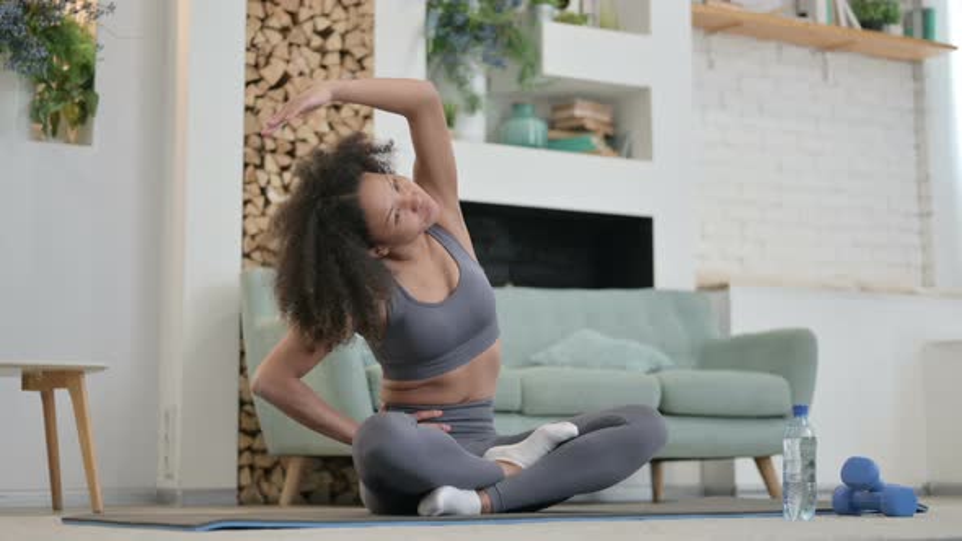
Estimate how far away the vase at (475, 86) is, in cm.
537.9
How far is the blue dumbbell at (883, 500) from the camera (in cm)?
255.3
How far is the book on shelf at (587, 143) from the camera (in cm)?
566.0
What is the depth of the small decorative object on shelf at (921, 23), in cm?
663.7
